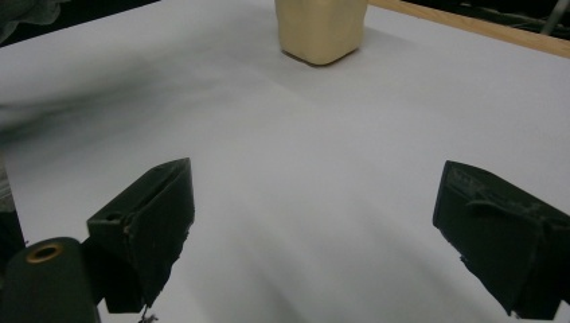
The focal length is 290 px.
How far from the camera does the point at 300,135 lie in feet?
0.849

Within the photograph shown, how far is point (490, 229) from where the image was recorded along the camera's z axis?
0.231 feet

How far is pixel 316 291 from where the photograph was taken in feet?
0.548

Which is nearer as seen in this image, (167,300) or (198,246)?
(167,300)

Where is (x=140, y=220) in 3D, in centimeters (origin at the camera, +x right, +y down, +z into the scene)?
(-3.2, 1.3, 6.5)

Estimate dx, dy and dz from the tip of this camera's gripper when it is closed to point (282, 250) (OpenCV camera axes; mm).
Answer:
(-10, 50, 73)

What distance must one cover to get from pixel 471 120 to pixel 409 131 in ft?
0.189

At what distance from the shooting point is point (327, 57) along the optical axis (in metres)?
0.320

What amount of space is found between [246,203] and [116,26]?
0.431 meters

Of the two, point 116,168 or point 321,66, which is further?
point 321,66

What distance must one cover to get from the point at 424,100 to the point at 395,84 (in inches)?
1.41

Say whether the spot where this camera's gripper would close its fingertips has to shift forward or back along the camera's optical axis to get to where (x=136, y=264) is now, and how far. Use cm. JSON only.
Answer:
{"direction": "back", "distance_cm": 4.8}

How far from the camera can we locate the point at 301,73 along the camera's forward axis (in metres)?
0.328

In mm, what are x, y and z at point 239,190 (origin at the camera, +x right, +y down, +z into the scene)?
(-34, 22, 222)

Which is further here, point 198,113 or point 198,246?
point 198,113

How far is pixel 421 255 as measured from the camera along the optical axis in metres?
0.176

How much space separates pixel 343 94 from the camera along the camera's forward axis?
0.967 ft

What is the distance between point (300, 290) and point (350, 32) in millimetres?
272

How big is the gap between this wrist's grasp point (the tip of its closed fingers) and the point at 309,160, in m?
0.125

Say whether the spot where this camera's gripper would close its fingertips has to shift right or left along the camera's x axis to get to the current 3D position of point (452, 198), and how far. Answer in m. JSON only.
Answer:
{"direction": "right", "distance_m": 0.039}

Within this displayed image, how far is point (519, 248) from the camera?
0.207 ft

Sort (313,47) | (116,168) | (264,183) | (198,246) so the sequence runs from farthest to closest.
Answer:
(313,47) → (116,168) → (264,183) → (198,246)

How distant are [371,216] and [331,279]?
5.2cm

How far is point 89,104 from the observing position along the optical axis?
0.318 meters

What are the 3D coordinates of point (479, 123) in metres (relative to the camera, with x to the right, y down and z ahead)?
(0.169, -0.033, 0.252)

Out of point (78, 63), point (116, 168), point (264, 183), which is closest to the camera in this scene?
point (264, 183)

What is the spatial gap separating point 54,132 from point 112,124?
0.190 ft
